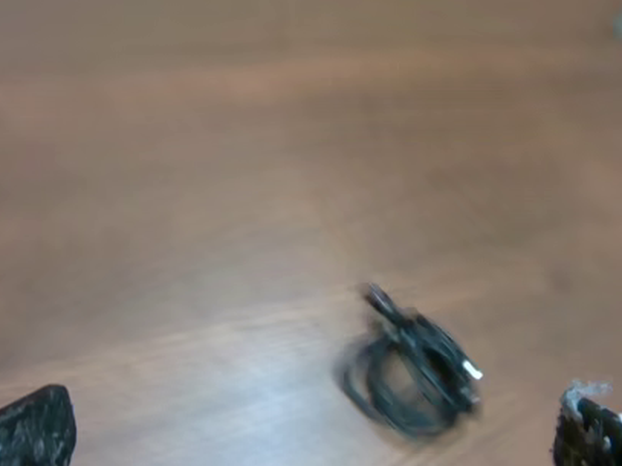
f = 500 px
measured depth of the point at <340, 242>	56.5 cm
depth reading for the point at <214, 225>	54.4 cm
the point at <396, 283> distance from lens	55.1 cm
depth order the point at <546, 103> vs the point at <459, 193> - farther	the point at <546, 103>
